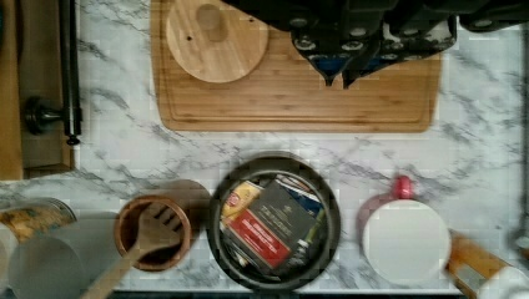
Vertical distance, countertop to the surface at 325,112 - 19 mm
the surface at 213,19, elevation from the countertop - 108 mm
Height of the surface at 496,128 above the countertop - 0 mm
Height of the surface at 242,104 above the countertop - 19 mm
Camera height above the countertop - 589 mm
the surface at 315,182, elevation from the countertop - 133 mm
